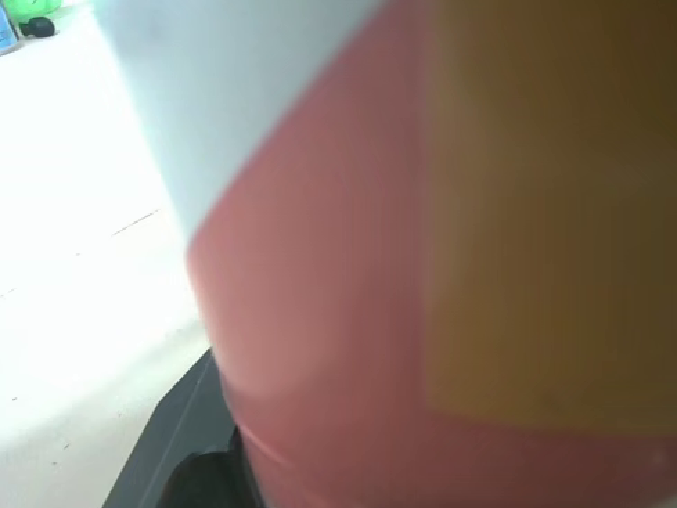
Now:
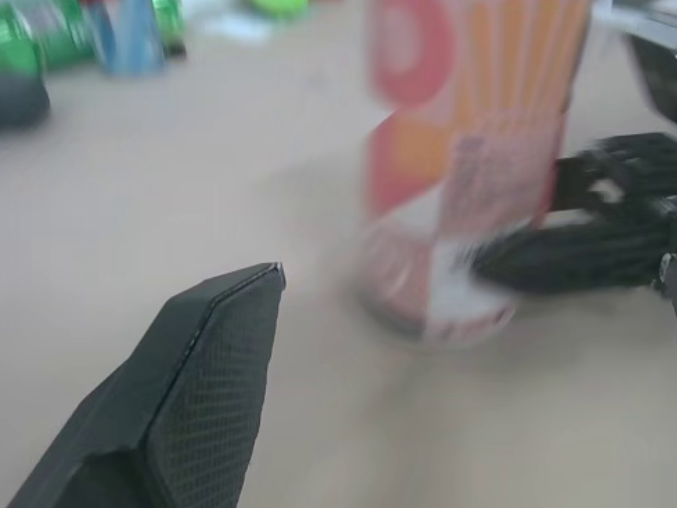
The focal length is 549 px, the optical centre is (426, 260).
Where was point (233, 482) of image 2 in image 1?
on the gripper
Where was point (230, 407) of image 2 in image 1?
on the gripper
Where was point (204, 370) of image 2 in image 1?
on the gripper
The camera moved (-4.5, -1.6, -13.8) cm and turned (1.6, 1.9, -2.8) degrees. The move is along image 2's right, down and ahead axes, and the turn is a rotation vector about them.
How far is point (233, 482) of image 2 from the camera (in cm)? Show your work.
In image 1: it moves with the camera, so can't triangulate
Depth by eye ≈ 7.3 cm
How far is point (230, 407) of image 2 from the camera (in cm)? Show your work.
In image 1: it moves with the camera, so can't triangulate
Depth by eye ≈ 7.3 cm
